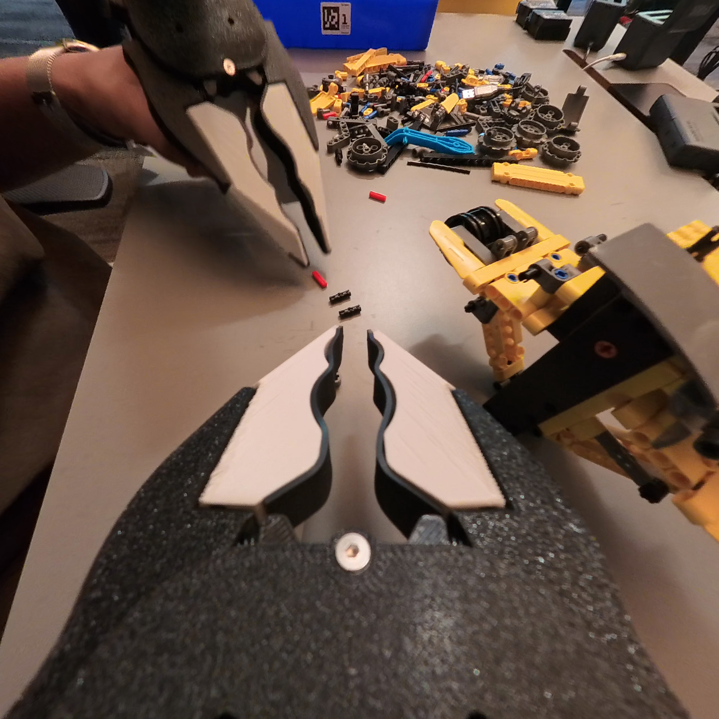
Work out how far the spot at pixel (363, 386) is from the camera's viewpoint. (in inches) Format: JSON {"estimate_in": 7.6}
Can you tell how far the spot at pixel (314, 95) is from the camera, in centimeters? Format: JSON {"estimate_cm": 36.2}
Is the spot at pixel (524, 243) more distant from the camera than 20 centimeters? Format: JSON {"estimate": false}
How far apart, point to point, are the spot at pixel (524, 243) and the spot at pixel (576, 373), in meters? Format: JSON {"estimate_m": 0.072}
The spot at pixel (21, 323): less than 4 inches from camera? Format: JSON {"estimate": false}
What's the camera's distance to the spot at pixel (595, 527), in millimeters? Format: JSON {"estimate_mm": 161}
